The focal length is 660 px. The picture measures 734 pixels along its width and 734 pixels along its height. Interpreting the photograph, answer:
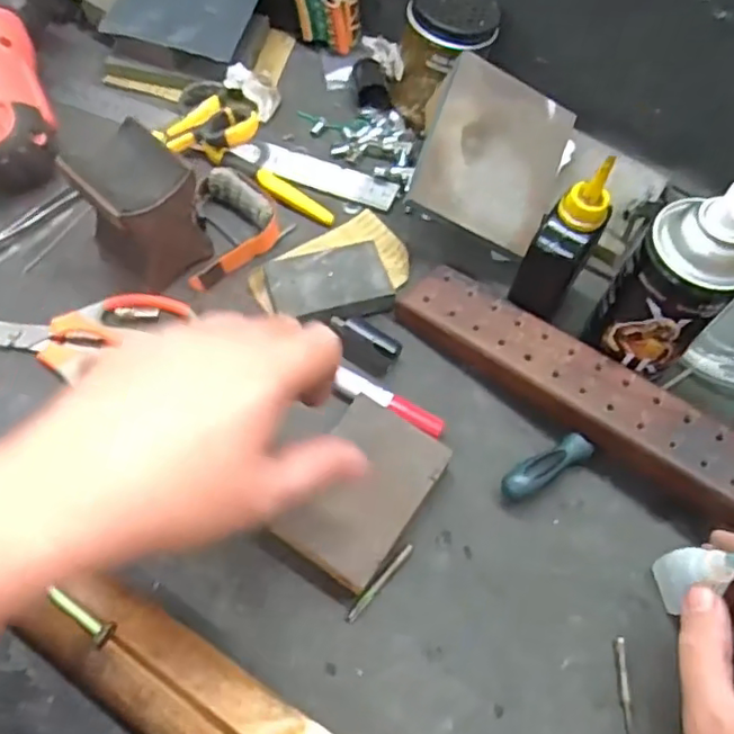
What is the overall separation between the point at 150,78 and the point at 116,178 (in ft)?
0.667

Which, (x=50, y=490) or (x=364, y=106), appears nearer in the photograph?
(x=50, y=490)

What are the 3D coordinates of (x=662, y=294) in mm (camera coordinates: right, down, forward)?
(167, -41, 375)

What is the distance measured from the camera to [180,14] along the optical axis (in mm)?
557

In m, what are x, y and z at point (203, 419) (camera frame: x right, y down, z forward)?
(-0.068, 0.022, 0.276)

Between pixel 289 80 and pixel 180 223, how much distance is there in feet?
0.729

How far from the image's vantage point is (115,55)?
1.853 ft

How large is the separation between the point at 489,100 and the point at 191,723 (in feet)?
1.401

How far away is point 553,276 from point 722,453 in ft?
0.478

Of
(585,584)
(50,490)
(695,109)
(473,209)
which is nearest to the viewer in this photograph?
(50,490)

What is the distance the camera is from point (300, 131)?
55.7cm

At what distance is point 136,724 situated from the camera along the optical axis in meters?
0.340

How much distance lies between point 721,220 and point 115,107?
48.2 cm

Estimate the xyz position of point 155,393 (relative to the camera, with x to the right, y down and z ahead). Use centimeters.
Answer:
(-9.0, 1.1, 28.2)

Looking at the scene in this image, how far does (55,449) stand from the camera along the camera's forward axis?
25.5 centimetres

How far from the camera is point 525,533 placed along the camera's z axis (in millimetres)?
415

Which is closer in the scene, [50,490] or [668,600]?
[50,490]

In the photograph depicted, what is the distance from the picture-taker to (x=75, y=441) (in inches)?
10.21

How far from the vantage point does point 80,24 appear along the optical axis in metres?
0.598

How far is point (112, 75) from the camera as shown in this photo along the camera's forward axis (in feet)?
1.864

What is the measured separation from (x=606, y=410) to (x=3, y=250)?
43.4cm

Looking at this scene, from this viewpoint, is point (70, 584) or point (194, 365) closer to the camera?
point (194, 365)

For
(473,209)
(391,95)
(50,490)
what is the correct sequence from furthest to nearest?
(391,95), (473,209), (50,490)
